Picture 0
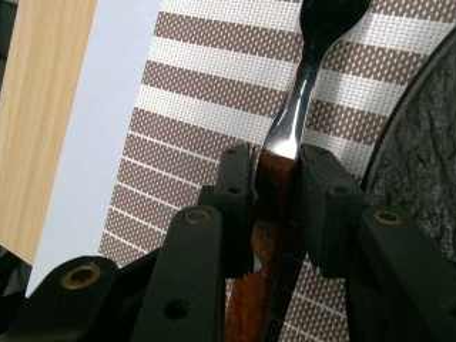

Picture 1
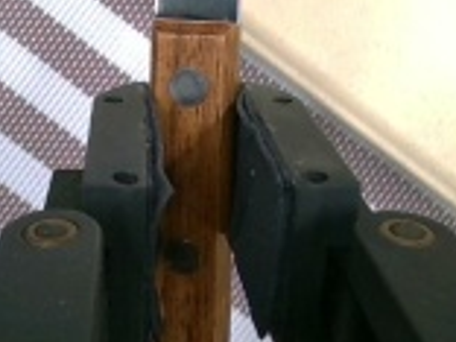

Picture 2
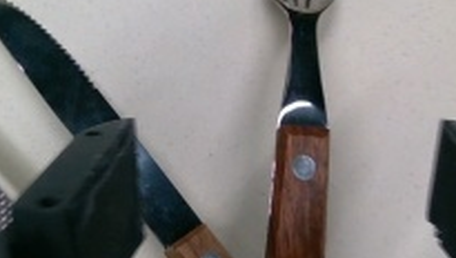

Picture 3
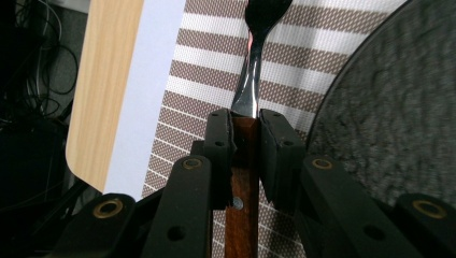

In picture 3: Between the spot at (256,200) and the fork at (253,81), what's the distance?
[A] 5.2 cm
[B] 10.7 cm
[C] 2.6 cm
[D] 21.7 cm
A
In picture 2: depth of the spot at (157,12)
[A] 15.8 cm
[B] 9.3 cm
A
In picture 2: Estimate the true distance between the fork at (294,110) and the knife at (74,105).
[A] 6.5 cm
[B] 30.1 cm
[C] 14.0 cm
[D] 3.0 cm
A
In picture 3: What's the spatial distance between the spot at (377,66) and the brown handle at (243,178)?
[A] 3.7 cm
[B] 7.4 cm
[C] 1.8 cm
B
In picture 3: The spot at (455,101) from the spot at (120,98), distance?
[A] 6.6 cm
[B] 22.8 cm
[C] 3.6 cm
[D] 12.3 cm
B
